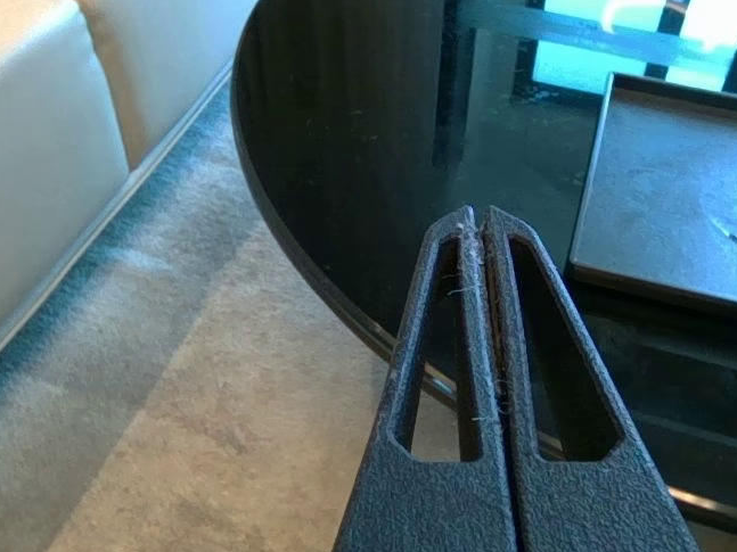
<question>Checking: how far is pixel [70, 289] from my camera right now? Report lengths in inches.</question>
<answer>42.8 in</answer>
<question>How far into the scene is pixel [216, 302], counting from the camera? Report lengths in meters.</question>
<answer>1.055 m</answer>
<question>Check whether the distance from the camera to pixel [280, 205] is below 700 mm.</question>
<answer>Yes</answer>
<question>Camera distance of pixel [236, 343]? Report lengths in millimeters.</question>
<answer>1004 mm</answer>
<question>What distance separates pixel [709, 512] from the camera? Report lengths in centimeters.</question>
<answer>37.8 cm</answer>
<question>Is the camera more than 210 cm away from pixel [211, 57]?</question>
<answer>No</answer>
